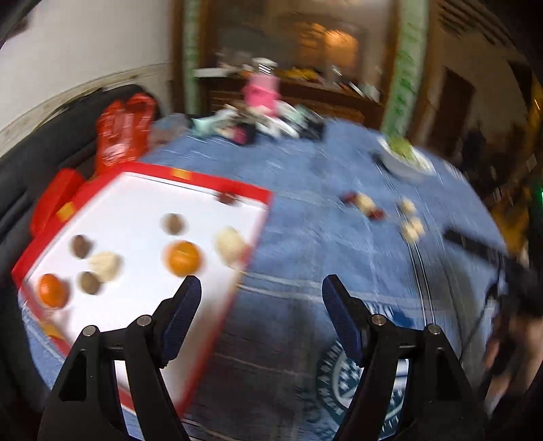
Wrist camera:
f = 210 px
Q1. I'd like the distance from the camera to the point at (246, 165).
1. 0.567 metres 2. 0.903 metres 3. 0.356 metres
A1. 3

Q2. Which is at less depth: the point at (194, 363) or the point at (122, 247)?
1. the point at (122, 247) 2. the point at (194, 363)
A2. 2

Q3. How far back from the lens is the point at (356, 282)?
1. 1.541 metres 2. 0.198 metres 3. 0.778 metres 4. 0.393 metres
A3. 2

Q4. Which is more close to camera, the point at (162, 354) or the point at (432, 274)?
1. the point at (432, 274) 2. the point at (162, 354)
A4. 2

